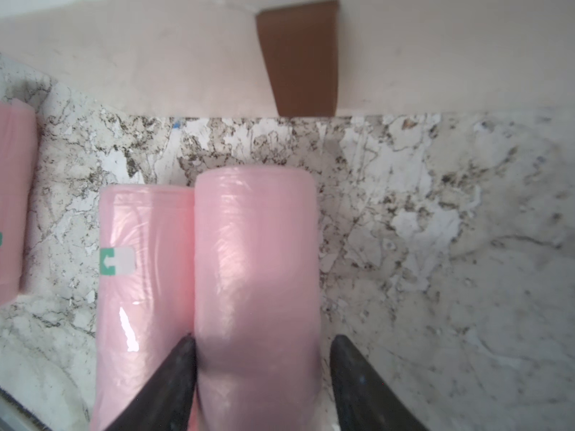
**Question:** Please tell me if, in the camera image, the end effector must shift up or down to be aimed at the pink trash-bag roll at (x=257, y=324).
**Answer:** up

